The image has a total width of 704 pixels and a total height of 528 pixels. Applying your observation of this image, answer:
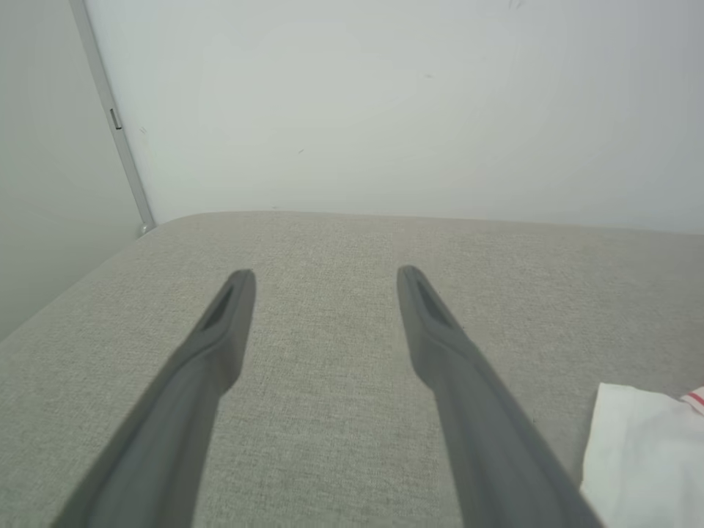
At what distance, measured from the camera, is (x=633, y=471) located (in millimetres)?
188

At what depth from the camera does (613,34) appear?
18.88 inches

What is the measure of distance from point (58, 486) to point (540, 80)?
681 millimetres

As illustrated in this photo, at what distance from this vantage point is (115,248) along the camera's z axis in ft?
2.176

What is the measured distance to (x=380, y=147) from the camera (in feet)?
1.992

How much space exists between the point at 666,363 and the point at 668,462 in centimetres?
8.3

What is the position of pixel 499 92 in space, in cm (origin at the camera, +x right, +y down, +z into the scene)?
(22.3, -26.2, 53.8)

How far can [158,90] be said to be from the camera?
0.611 meters

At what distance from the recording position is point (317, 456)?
0.204m

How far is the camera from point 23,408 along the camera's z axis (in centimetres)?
23.3

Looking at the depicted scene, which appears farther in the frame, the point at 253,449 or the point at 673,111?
the point at 673,111

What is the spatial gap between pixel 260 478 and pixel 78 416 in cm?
13.4

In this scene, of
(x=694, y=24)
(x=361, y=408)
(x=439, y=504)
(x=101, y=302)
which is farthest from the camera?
(x=694, y=24)

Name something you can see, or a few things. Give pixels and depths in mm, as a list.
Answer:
- sleeve [653,455]: 194 mm

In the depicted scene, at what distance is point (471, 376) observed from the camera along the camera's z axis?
0.233 ft

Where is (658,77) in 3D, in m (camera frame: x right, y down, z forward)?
(0.441, -0.268, 0.495)

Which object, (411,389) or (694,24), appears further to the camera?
(694,24)

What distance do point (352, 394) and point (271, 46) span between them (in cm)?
54.7
